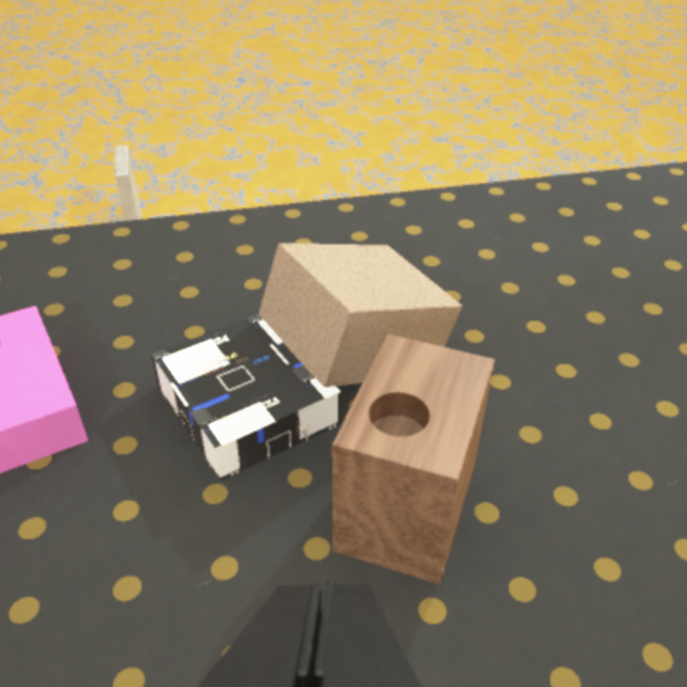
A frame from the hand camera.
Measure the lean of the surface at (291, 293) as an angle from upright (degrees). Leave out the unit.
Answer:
20
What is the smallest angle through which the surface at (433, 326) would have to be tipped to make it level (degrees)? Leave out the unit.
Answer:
90
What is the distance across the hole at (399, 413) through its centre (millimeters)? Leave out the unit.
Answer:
27
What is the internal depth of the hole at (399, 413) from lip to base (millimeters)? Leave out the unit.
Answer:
15
